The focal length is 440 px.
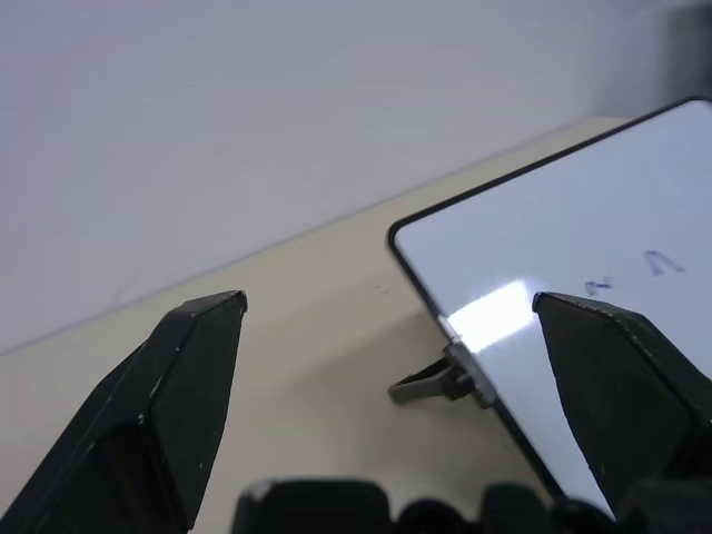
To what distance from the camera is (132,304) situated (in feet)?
1.762

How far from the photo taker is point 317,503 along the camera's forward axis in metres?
0.048

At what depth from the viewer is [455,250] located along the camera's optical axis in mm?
223

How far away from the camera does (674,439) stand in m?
0.062

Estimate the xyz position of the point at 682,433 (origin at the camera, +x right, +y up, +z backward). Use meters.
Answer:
(0.046, -0.023, -0.061)

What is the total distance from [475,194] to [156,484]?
223mm

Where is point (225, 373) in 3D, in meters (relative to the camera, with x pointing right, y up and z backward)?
(-0.026, -0.021, -0.089)

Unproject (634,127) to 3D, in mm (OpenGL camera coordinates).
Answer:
(185, 94, -287)

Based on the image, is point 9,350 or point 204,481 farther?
point 9,350

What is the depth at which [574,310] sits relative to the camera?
0.088 meters

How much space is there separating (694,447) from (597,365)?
2.1 cm

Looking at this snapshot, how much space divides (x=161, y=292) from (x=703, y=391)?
1.858 feet

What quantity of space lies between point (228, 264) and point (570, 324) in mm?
530

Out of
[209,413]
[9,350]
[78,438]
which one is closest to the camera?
[78,438]

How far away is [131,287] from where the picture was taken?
0.530 meters

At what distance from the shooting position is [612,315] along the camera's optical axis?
0.251 feet

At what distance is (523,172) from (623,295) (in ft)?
0.288

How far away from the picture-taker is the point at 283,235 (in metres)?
0.581

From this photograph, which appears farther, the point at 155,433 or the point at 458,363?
the point at 458,363

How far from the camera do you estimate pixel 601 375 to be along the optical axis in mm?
78

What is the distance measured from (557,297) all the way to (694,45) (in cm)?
103.1

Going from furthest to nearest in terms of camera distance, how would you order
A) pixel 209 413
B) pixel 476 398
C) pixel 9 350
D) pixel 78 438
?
pixel 9 350
pixel 476 398
pixel 209 413
pixel 78 438

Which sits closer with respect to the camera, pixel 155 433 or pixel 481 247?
pixel 155 433
